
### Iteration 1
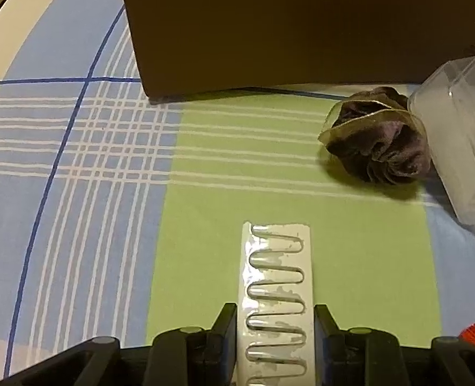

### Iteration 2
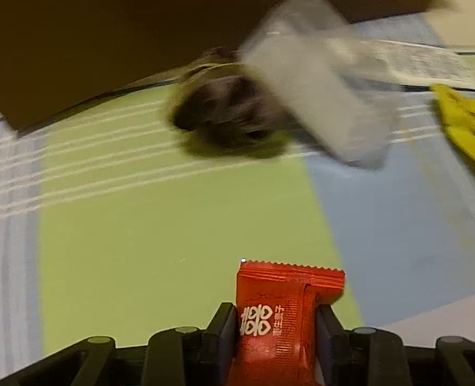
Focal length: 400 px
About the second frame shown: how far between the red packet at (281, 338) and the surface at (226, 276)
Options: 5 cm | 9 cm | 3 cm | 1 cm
5 cm
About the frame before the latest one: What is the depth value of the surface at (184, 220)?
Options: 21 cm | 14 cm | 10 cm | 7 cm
21 cm

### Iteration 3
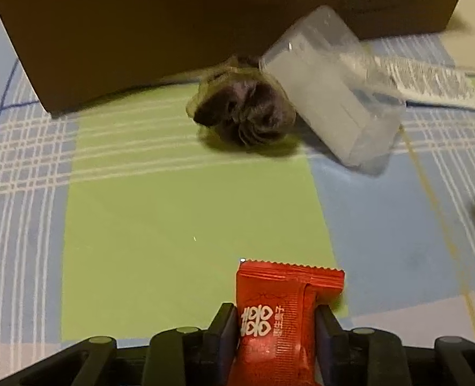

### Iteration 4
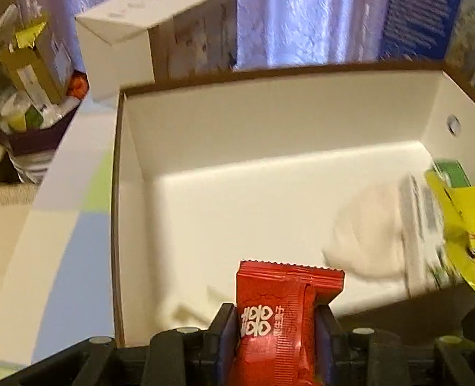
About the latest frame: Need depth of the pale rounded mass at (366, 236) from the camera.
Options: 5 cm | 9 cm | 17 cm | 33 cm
33 cm
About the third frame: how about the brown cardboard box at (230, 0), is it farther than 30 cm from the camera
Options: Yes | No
No
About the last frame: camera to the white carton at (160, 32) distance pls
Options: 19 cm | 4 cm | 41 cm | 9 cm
41 cm
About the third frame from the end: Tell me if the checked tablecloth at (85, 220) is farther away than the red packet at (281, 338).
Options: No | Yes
Yes
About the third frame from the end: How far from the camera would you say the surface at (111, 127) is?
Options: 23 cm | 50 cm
23 cm
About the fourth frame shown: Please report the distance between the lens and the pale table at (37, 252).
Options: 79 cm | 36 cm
36 cm
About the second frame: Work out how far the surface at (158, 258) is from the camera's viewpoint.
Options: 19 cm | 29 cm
19 cm
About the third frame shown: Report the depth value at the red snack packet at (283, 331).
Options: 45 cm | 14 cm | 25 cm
14 cm
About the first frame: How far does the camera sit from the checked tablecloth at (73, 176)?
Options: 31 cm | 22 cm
22 cm
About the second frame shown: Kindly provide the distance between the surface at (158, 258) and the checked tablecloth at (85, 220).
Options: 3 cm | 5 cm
5 cm
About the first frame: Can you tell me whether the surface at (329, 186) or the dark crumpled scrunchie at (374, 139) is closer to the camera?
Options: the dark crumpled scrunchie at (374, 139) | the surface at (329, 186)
the dark crumpled scrunchie at (374, 139)
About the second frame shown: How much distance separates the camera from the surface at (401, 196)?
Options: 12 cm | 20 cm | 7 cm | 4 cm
20 cm
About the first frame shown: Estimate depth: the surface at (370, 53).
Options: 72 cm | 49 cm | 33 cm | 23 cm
23 cm
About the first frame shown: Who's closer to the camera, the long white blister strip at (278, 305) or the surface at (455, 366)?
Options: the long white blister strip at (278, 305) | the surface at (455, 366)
the surface at (455, 366)
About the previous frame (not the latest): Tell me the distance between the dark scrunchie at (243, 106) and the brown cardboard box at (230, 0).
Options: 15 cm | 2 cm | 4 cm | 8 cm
8 cm
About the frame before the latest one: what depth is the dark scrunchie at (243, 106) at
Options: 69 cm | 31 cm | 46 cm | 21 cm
21 cm
